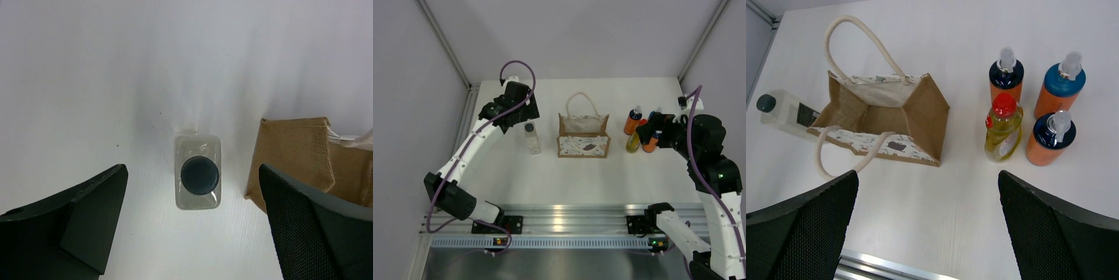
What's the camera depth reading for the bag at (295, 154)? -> About 26.9 cm.
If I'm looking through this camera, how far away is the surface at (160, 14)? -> About 37.2 cm.
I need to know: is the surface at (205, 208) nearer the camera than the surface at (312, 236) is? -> No.
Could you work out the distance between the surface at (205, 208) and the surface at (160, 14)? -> About 31.8 cm.
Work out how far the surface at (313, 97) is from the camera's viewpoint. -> About 39.7 cm.
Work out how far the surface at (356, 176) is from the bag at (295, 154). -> About 22.5 cm.
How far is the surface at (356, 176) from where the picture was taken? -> About 40.3 cm.
